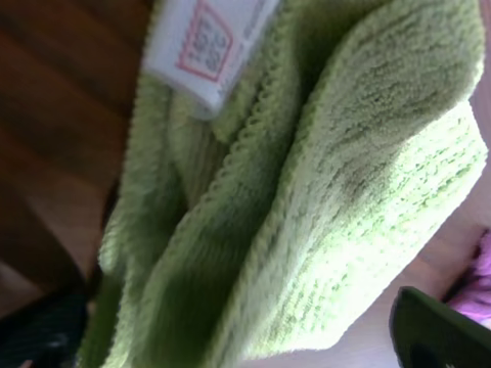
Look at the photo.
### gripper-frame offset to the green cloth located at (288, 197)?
1.3 centimetres right, 3.8 centimetres up, 0.7 centimetres back

